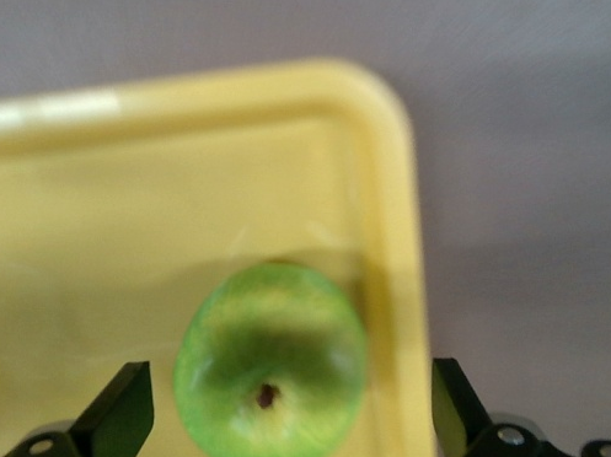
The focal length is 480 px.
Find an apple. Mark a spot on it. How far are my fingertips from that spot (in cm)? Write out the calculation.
Where the fingertips would meet: pixel (292, 369), depth ≈ 16.4 cm
Apple: pixel (269, 372), depth ≈ 18.1 cm
Ahead = object depth − fingertip depth = 18.1 − 16.4 = 1.7 cm
Right of the fingertips ≈ -1.0 cm
Down from the fingertips ≈ 0.8 cm
Straight-line distance = √(ahead² + right² + down²) = √(1.7² + (-1.0)² + 0.8²) = 2.1 cm
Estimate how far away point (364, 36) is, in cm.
21.2
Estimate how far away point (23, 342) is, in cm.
24.4
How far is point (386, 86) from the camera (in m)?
0.22
